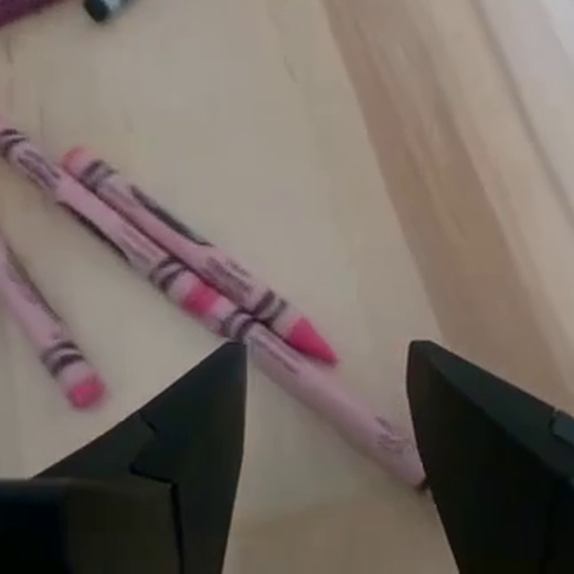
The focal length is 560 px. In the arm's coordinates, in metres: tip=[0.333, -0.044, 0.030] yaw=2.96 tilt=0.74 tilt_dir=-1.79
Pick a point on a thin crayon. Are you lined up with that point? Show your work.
Thin crayon: pixel (305, 381)
Spot straight below the gripper: (316, 389)
Offset right in the picture: about -0.002 m
Offset up in the picture: about 0.002 m
Picture right, in the arm's axes = (cos(yaw), sin(yaw)) = (cos(2.96), sin(2.96)) = (-0.984, 0.181)
Picture up, in the arm's axes = (-sin(yaw), cos(yaw)) = (-0.181, -0.984)
Move = offset right * picture right + offset up * picture up = -0.002 * (-0.984, 0.181) + 0.002 * (-0.181, -0.984) = (0.002, -0.002) m
Goal = tip + move = (0.333, -0.044) + (0.002, -0.002) = (0.335, -0.046) m
Length of the move = sqrt(0.002^2 + (-0.002)^2) = 0.003 m
Lined up (within 0.02 m)? 0.003 < 0.02, so yes
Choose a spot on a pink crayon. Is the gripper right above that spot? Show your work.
Pink crayon: pixel (72, 373)
Spot straight below the gripper: (316, 389)
Offset right in the picture: about -0.061 m
Offset up in the picture: about 0.003 m
Picture right, in the arm's axes = (cos(yaw), sin(yaw)) = (cos(2.96), sin(2.96)) = (-0.984, 0.181)
Picture up, in the arm's axes = (-sin(yaw), cos(yaw)) = (-0.181, -0.984)
Move = offset right * picture right + offset up * picture up = -0.061 * (-0.984, 0.181) + 0.003 * (-0.181, -0.984) = (0.059, -0.014) m
Goal = tip + move = (0.333, -0.044) + (0.059, -0.014) = (0.392, -0.058) m
Length of the move = sqrt(0.059^2 + (-0.014)^2) = 0.061 m
Lined up (within 0.02 m)? 0.061 >= 0.02, so no
